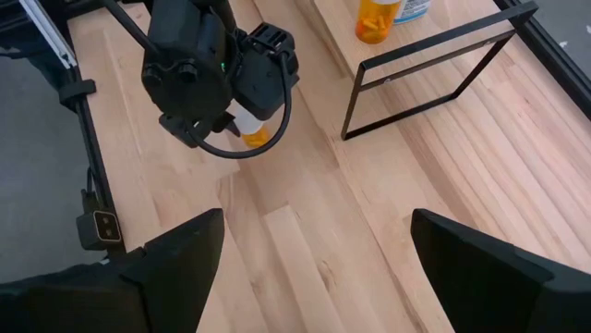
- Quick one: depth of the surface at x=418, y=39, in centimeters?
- 34.5 cm.
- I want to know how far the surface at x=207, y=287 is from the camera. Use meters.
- 0.092 m.
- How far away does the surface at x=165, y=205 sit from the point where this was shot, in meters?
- 0.448 m.
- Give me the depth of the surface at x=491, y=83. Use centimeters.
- 48.9 cm.
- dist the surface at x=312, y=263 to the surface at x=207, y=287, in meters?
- 0.342 m.
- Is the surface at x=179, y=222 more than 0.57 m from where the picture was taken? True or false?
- False.
